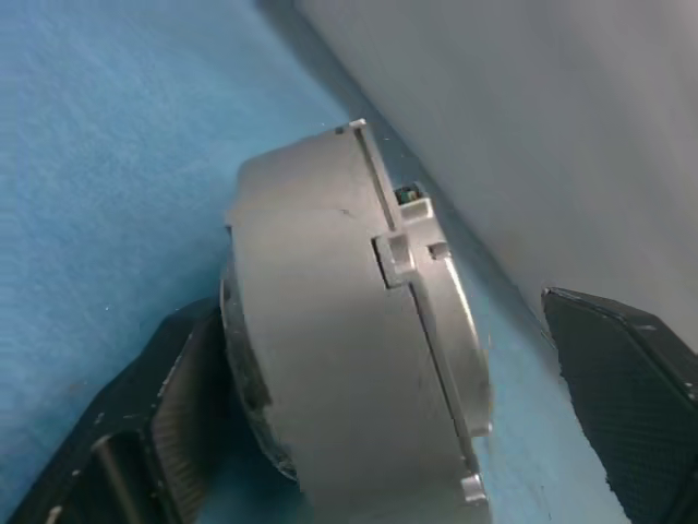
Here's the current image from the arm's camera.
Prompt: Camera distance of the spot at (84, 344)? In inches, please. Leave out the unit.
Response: 3.4

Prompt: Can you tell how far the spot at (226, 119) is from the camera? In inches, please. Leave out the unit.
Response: 8.0

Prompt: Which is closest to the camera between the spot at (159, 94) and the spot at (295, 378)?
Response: spot at (295, 378)

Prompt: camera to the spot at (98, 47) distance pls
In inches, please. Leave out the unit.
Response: 6.1

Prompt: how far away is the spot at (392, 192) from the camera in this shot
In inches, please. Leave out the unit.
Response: 3.1

